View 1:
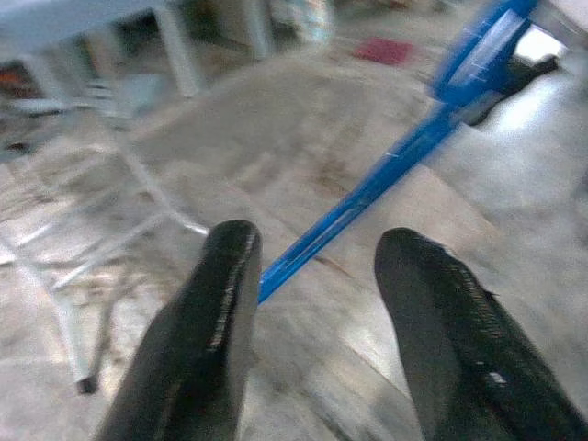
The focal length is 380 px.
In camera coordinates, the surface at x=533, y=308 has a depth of 86 cm.
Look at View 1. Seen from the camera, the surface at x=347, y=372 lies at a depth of 82 cm.
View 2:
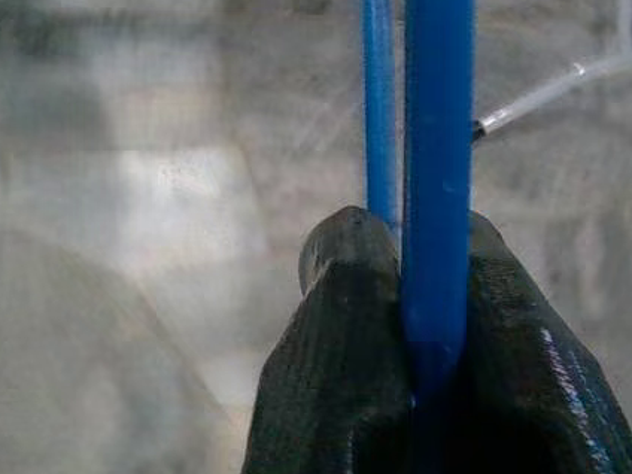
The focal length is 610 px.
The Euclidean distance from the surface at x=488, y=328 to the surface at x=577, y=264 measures 102 cm.
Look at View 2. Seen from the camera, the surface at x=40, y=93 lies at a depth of 66 cm.
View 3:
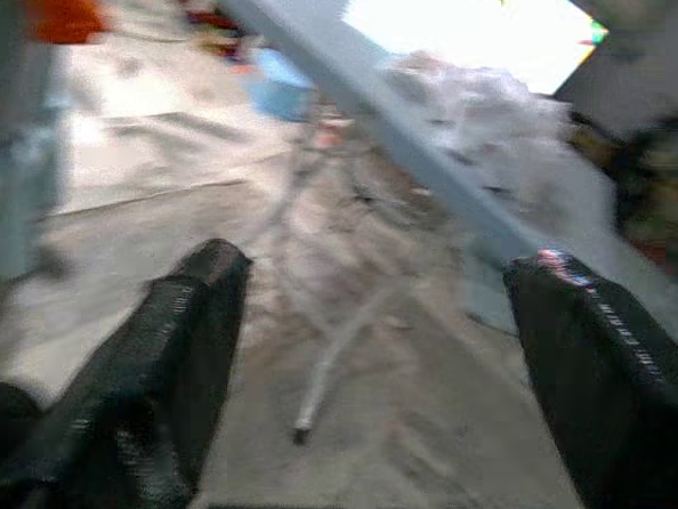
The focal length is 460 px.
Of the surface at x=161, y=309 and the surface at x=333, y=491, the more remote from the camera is the surface at x=333, y=491.
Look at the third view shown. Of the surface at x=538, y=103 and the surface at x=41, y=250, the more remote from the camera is the surface at x=41, y=250.
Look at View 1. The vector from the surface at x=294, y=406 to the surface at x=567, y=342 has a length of 61 cm.
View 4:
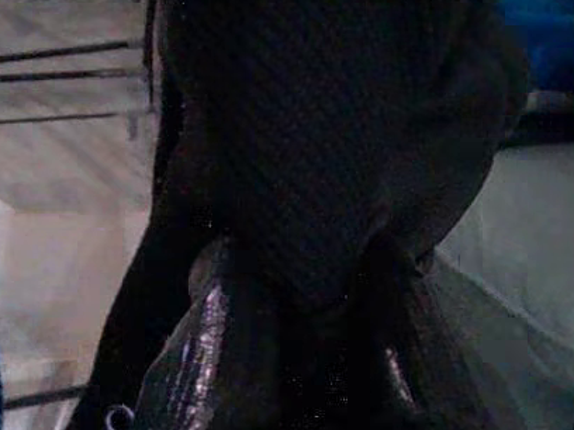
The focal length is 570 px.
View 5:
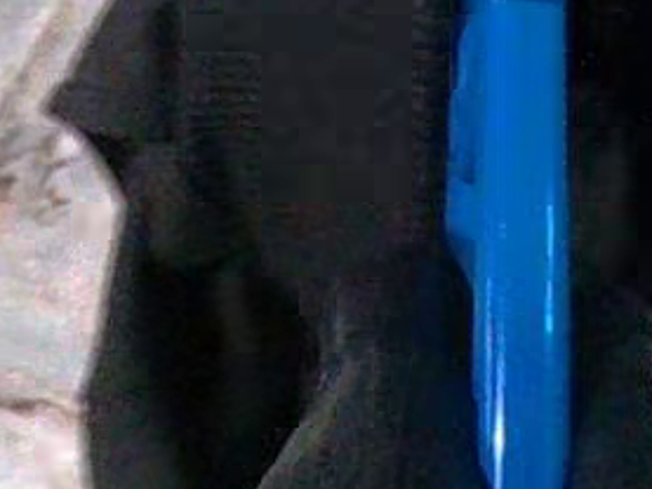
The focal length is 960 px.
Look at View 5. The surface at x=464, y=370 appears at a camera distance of 7 cm.
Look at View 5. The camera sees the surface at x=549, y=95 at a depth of 8 cm.
